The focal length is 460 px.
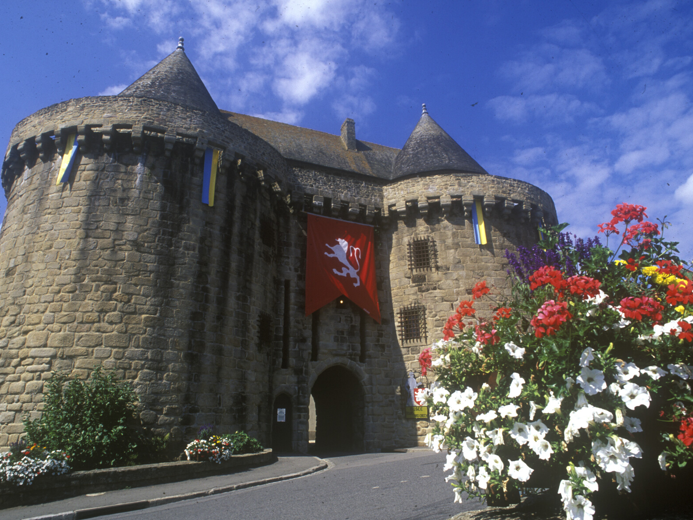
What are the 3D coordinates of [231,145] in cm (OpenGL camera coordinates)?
(-344, 342, -1354)

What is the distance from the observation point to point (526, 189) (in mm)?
17981

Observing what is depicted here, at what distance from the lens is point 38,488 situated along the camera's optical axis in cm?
723

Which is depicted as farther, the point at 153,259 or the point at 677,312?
the point at 153,259

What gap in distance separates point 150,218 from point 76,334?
3.31m

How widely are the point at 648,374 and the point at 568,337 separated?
0.56m

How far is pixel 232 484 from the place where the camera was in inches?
312

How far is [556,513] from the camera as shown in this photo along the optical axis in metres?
3.77

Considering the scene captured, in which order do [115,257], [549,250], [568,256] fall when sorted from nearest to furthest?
[568,256] → [549,250] → [115,257]

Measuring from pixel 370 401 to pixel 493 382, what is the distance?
12.4 metres

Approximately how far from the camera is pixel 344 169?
19.5m

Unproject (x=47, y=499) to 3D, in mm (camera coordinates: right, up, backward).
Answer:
(-4811, -3844, -7252)

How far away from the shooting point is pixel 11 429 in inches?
381

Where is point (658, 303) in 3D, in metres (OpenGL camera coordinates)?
(2.33, -0.33, -3.47)

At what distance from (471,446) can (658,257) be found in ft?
9.05

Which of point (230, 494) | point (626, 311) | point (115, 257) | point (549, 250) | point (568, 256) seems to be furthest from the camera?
point (115, 257)

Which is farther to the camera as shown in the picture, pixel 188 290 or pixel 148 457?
pixel 188 290

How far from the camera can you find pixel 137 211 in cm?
1167

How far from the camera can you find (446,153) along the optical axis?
64.2 feet

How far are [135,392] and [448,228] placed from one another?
11669mm

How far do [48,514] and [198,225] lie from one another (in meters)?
7.67

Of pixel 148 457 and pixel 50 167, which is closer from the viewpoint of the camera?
pixel 148 457

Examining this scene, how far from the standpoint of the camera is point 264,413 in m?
13.3
